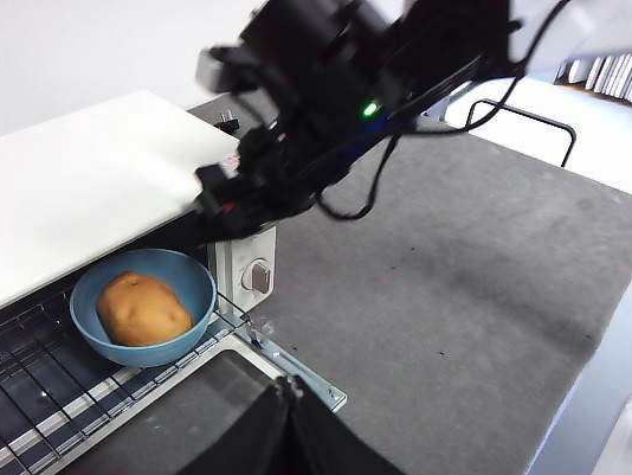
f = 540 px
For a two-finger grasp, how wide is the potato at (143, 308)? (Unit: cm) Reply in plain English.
The true width of the potato at (143, 308) is 6.5cm.
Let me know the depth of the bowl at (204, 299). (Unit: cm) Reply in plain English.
The distance between the lens and the bowl at (204, 299) is 50.6cm.
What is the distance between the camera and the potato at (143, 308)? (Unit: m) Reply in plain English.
Seen from the camera, the potato at (143, 308) lies at a depth of 0.458m.
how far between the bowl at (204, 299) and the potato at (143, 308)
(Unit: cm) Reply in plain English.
A straight line from the bowl at (204, 299) to the potato at (143, 308) would be 6.5cm long.
